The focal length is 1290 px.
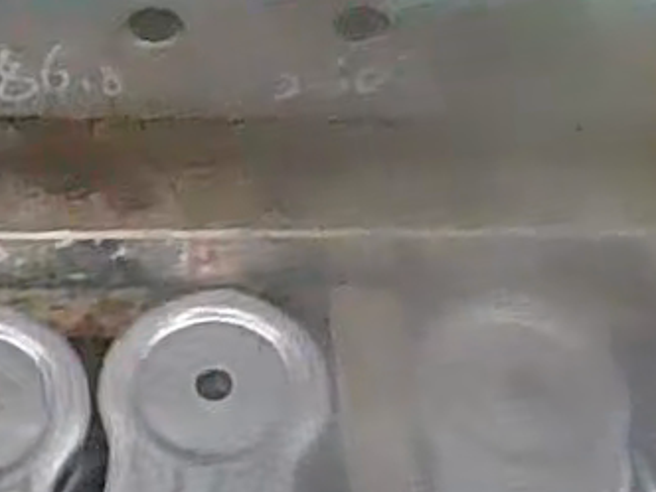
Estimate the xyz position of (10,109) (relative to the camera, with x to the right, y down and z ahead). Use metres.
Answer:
(-0.135, -0.058, 0.539)

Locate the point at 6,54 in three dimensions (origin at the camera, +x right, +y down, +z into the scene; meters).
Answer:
(-0.130, -0.077, 0.512)

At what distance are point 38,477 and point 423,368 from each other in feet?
0.604

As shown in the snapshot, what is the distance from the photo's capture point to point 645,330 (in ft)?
2.078

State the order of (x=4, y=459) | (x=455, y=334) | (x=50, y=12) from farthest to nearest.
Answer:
1. (x=455, y=334)
2. (x=4, y=459)
3. (x=50, y=12)

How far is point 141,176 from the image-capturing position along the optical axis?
1.848 ft

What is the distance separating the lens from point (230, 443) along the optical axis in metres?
0.565

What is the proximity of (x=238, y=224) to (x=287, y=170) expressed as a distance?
0.034 meters

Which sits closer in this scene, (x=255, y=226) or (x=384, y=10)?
(x=384, y=10)

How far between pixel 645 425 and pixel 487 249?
12.5cm

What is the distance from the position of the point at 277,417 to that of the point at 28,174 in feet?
0.503

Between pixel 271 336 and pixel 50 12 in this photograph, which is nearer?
pixel 50 12

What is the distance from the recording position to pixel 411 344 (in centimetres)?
61.0

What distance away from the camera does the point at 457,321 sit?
1.993 ft

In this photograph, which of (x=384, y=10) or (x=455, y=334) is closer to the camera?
(x=384, y=10)

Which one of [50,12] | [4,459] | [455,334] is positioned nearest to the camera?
[50,12]

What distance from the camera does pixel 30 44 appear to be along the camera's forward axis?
50.9cm

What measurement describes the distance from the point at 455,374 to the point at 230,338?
108 mm

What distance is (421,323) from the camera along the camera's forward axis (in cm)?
60.8

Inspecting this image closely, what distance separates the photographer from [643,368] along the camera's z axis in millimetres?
640

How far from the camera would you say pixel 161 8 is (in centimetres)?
50.2

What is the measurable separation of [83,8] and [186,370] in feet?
0.563

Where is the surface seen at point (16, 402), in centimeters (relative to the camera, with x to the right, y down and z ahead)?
(-13.8, 6.9, 57.5)
